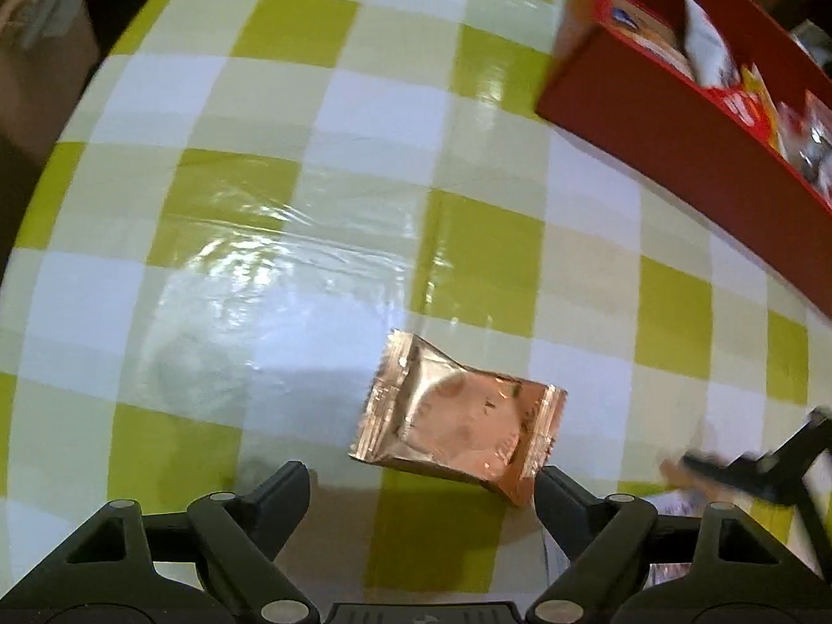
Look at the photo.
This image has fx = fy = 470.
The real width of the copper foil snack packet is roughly 4.5cm.
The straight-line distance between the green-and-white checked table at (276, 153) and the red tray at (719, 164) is 21.0cm.
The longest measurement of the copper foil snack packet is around 7.9cm.
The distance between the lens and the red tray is 18.2cm.
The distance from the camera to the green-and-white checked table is 17.4cm.
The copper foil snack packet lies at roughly 18.2cm from the camera.
